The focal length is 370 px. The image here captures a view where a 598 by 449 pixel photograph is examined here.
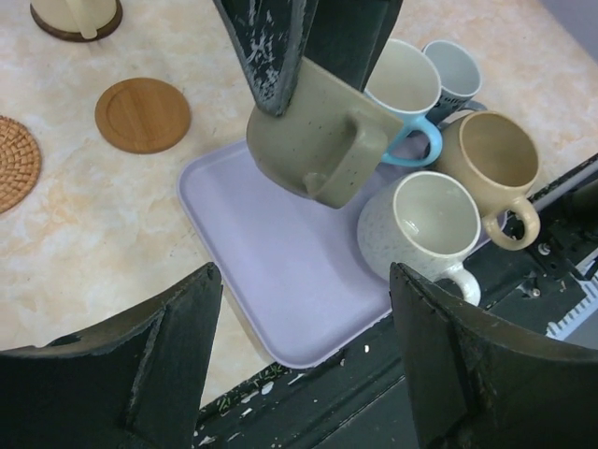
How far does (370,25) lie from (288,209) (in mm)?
202

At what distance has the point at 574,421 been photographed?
0.053 m

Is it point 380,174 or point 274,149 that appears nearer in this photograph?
point 274,149

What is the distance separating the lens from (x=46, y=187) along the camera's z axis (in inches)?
12.84

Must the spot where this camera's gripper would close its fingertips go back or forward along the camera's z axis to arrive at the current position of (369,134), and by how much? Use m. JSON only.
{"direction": "back", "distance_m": 0.018}

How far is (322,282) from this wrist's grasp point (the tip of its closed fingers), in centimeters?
19.8

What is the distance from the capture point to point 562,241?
1.326 feet

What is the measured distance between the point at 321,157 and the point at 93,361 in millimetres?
109

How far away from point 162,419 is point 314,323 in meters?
0.246

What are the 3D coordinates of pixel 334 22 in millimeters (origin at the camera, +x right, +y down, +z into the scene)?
(17, -110, 197)

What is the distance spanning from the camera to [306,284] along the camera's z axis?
34.0cm

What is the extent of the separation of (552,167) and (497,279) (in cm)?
19.0

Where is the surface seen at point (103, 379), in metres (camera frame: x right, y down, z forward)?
(-0.035, 0.027, 0.063)

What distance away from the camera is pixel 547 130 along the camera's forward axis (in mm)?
483

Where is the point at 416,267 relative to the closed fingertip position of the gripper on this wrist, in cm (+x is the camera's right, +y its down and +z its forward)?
(8.9, 1.5, 14.3)

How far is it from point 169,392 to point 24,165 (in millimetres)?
330

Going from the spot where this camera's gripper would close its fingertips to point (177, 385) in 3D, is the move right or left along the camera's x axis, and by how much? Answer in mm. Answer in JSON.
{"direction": "left", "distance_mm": 36}

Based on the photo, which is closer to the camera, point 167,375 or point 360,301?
point 167,375

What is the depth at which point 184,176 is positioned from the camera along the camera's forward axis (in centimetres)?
34.9

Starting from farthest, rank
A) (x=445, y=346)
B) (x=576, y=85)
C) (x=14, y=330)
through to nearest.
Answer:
(x=576, y=85)
(x=14, y=330)
(x=445, y=346)

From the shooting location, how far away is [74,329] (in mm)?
291

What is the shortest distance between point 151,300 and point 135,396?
3.3cm

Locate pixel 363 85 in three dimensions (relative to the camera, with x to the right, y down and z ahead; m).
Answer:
(0.033, -0.077, 0.201)

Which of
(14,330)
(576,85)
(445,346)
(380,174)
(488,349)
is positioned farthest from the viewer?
(576,85)

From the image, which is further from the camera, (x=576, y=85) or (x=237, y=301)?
(x=576, y=85)

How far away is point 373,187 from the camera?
39.3cm

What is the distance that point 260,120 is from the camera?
15.4 cm
